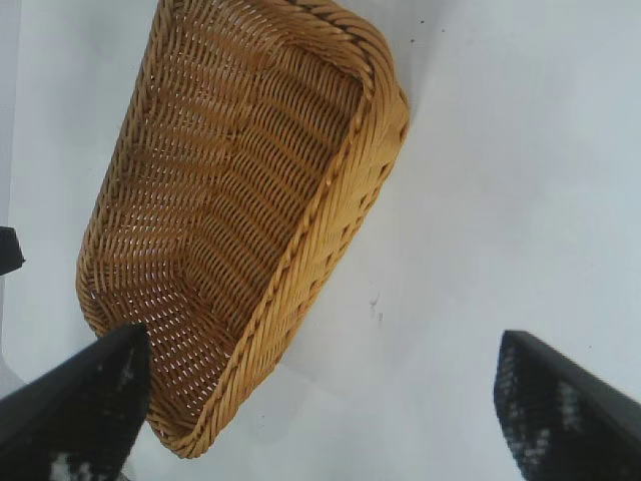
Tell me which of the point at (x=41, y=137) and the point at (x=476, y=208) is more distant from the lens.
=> point at (x=41, y=137)
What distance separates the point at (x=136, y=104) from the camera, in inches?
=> 13.4
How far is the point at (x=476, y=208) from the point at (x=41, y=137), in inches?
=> 19.4
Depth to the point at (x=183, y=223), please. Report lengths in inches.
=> 16.3
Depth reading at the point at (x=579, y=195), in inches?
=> 10.4
